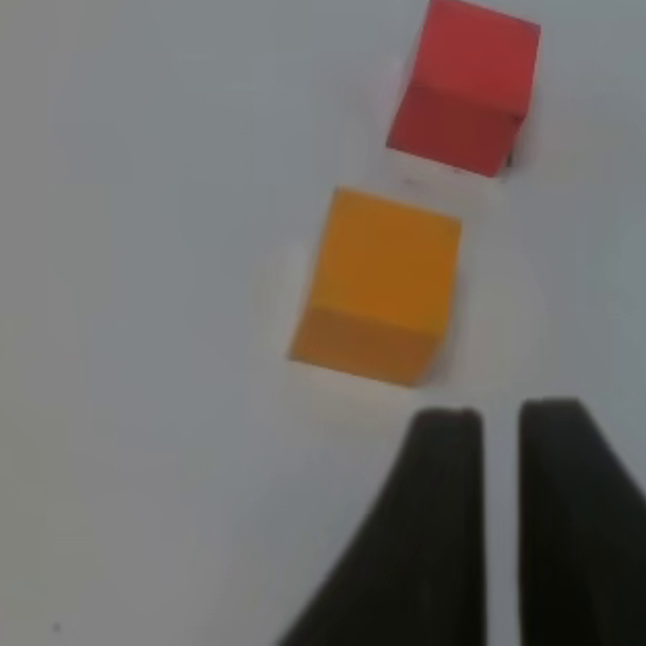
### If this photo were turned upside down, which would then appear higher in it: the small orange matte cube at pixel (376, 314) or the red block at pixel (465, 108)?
the small orange matte cube

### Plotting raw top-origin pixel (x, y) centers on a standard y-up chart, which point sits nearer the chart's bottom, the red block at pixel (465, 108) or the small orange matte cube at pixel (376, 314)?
the red block

